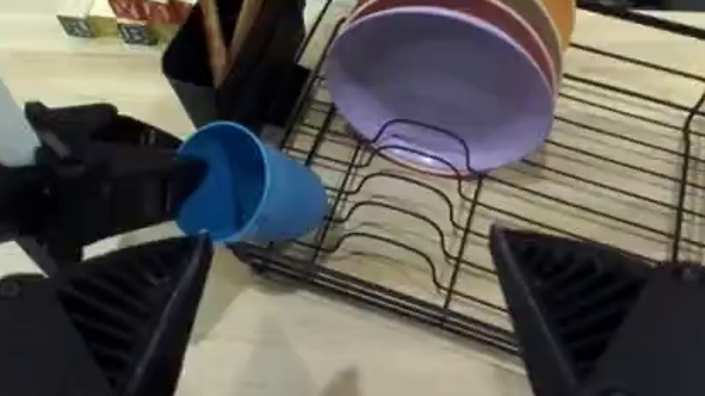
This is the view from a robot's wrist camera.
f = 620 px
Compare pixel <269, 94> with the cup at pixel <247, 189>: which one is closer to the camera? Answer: The cup at pixel <247, 189> is nearer.
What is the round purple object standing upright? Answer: It is a plate.
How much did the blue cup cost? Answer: I can't tell the cup's price from the photo.
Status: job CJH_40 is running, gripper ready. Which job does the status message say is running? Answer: CJH_40
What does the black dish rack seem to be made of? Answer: Metal wire
